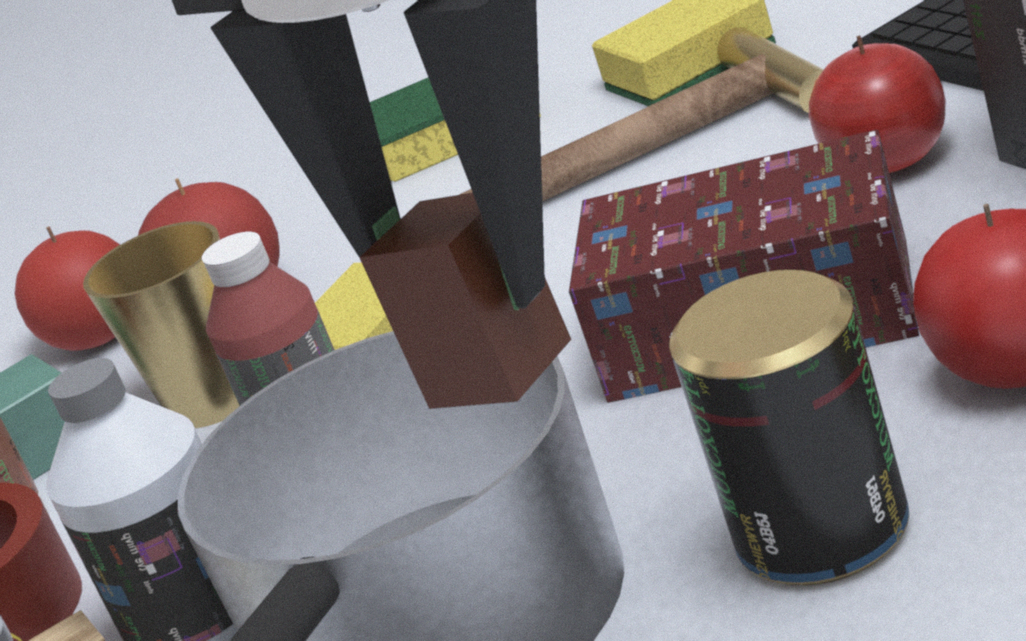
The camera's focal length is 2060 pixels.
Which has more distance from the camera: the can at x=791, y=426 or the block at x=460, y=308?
the can
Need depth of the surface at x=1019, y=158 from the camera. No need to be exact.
107 centimeters
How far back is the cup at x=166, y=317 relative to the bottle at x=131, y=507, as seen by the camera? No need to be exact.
20 centimeters
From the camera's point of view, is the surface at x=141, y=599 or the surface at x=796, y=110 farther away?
the surface at x=796, y=110
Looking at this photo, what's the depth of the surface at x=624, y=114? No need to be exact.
130 centimeters
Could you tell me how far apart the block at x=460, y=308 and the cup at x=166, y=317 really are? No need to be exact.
53 centimeters
